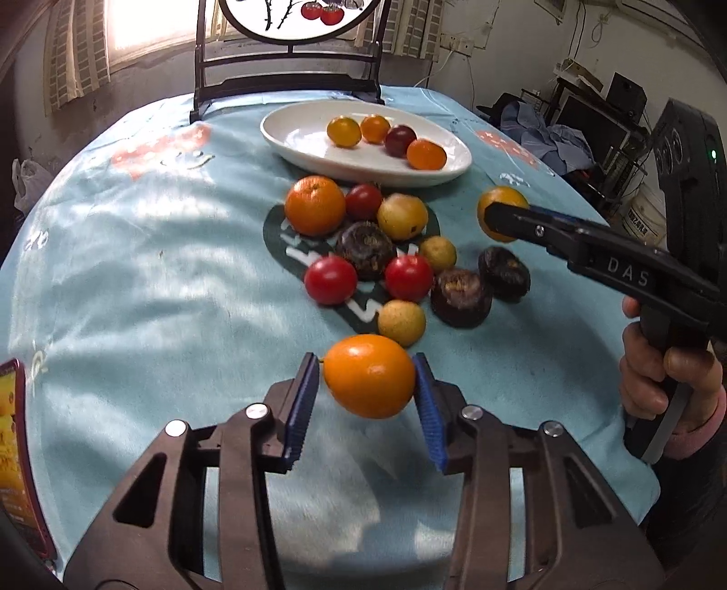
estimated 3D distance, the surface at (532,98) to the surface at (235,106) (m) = 1.473
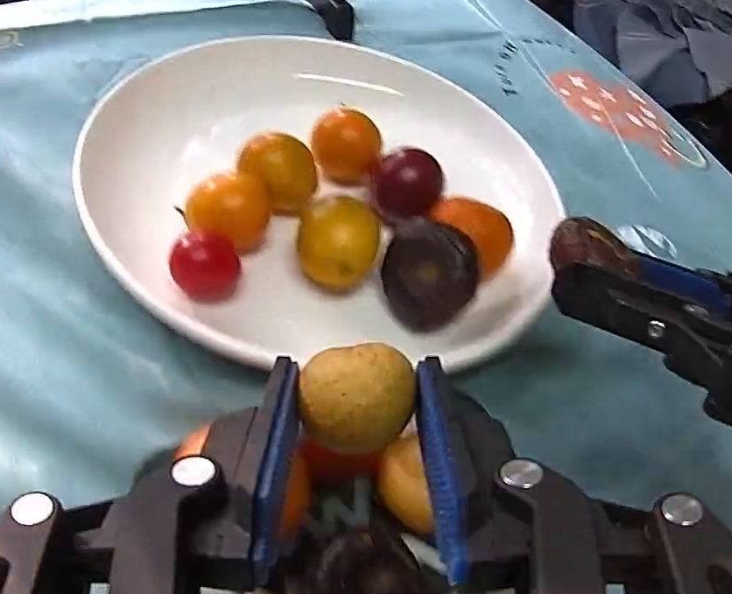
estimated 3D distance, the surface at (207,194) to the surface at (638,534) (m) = 0.205
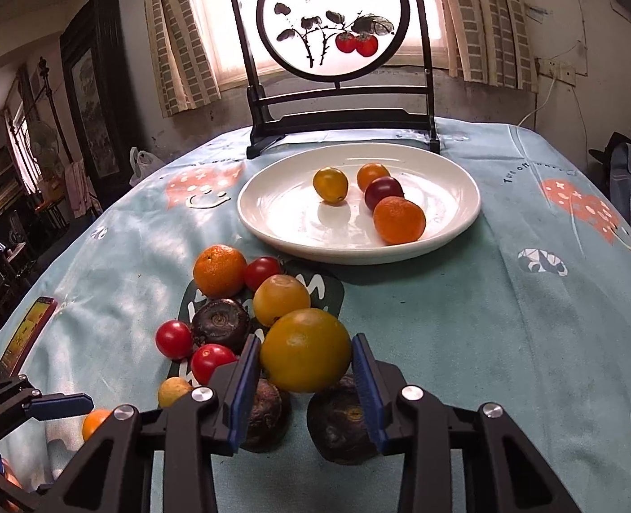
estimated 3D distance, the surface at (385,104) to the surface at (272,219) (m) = 0.948
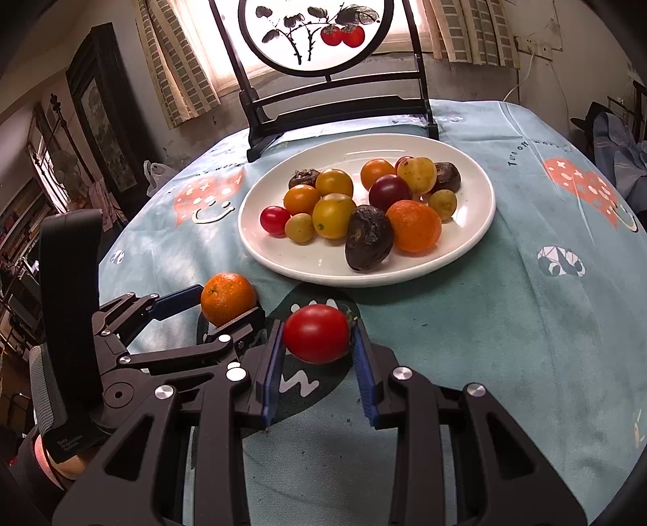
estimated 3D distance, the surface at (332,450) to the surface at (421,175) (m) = 0.224
